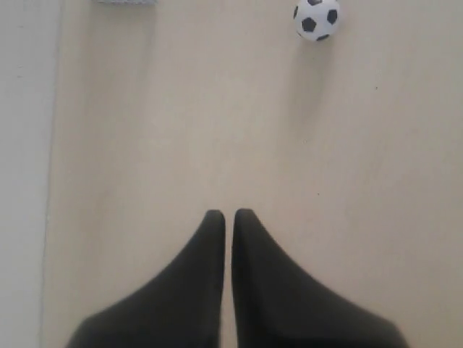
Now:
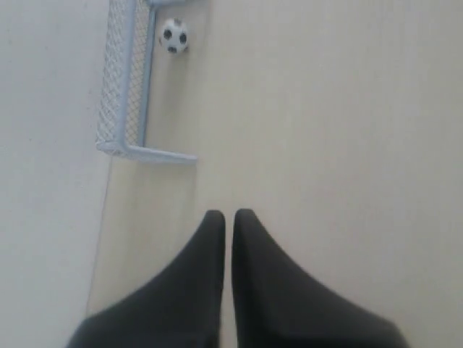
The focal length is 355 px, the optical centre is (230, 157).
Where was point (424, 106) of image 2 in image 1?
out of view
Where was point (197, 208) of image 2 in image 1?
[153, 49]
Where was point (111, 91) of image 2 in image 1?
out of view
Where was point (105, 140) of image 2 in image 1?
out of view
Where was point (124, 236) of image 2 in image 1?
[77, 88]
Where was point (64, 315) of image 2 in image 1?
[17, 168]
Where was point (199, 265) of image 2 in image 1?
on the gripper
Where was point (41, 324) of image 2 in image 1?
out of view
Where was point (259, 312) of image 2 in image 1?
on the gripper
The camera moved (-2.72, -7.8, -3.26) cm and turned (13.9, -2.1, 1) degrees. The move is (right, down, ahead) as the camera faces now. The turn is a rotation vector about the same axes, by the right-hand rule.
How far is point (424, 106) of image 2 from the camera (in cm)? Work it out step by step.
In image 1: out of view, so can't triangulate
Depth ≈ 30.9 cm
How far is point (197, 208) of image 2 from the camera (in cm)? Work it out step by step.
In image 1: (153, 49)
Lens distortion: small
Corrected for the turn = (153, 49) rotated by (-13.9, 2.1, -1) degrees = (168, 140)
Disparity in y = 140 - 208 = -68 px
Pixels from centre = 140 - 157 = -17 px
Depth = (focal length × move down - pixels from centre × move ahead) / disparity = (355 × (-7.8) - (-17) × (-3.26)) / (-68) = (-2769 - 55.42) / (-68) = -2824.42 / (-68) = 41.5 cm
